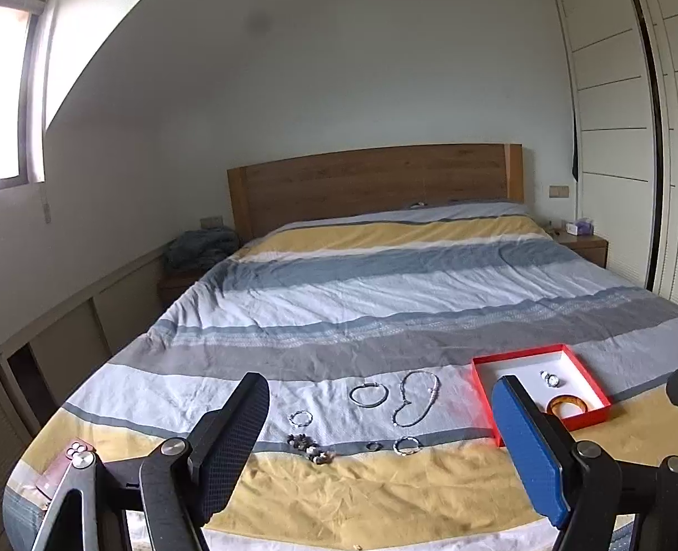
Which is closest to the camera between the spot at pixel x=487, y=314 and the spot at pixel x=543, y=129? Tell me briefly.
Closer: the spot at pixel x=487, y=314
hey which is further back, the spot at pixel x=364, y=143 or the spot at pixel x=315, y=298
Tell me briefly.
The spot at pixel x=364, y=143 is further.
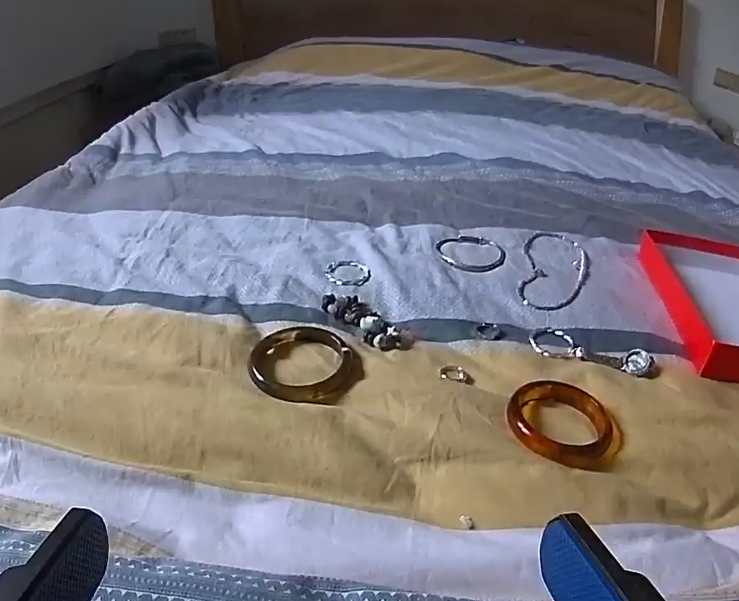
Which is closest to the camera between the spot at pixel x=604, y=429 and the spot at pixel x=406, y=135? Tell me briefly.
Closer: the spot at pixel x=604, y=429
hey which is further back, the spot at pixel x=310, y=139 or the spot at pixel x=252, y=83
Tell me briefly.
The spot at pixel x=252, y=83 is further.
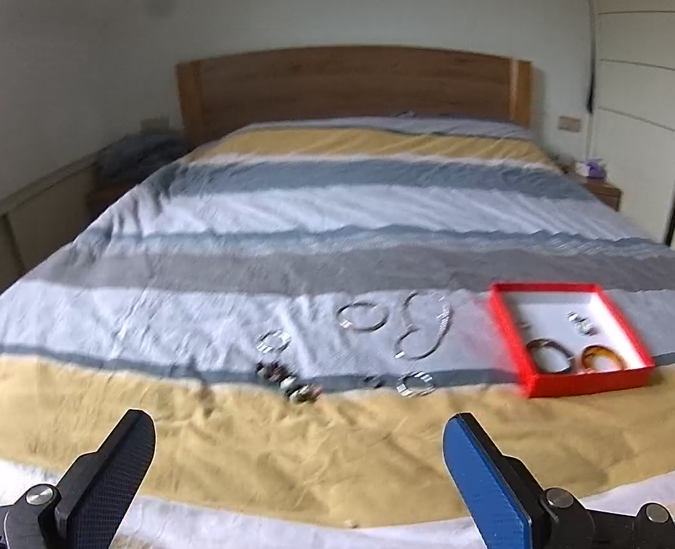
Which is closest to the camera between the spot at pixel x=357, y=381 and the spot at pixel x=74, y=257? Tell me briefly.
Closer: the spot at pixel x=357, y=381
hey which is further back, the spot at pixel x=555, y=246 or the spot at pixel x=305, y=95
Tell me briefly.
The spot at pixel x=305, y=95 is further.
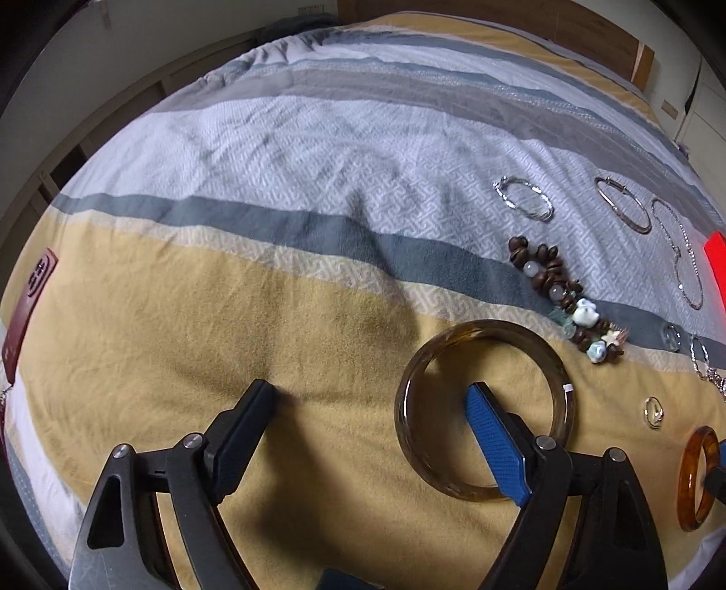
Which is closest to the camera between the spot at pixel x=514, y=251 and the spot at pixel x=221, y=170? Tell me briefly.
Closer: the spot at pixel x=514, y=251
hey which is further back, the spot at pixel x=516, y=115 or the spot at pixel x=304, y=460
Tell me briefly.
The spot at pixel x=516, y=115 is further.
